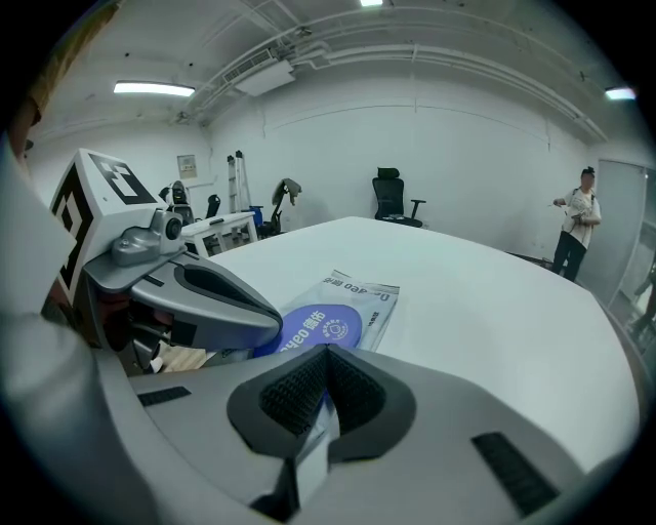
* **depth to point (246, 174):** 2.6 m.
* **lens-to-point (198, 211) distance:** 2.7 m.
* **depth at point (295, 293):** 0.2 m.
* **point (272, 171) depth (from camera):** 2.4 m.
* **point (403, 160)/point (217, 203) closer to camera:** Point (403, 160).
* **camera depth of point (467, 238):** 1.9 m.
